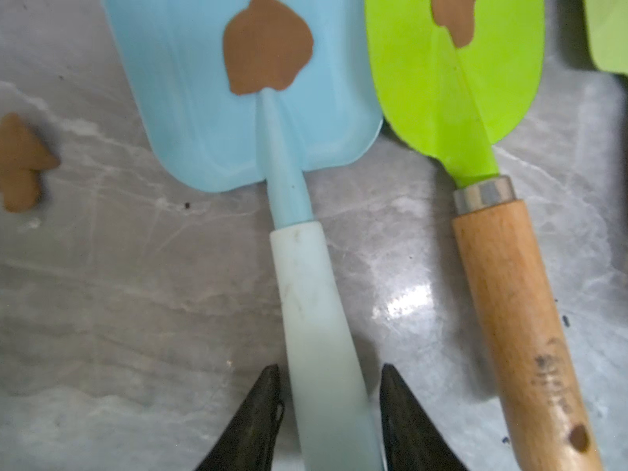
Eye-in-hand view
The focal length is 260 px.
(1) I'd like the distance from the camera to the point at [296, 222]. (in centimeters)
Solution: About 8.3 centimeters
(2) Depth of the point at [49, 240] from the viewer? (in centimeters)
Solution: About 9.3 centimeters
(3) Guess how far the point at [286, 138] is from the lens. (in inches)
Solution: About 3.4 inches
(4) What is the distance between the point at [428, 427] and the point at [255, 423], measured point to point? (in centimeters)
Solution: About 4.5 centimeters
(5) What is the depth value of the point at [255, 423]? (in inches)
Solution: About 2.7 inches
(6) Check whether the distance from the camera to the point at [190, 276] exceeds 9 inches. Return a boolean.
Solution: False
